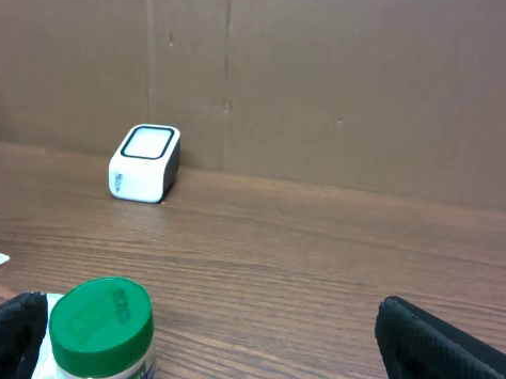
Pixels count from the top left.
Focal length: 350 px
Question: If I rotate the picture 90 degrees clockwise, is the gripper below or above the green-lidded round jar?
Answer: below

Question: From the camera's view, to which side is the gripper displaced from the green-lidded round jar, right or left?
Answer: right

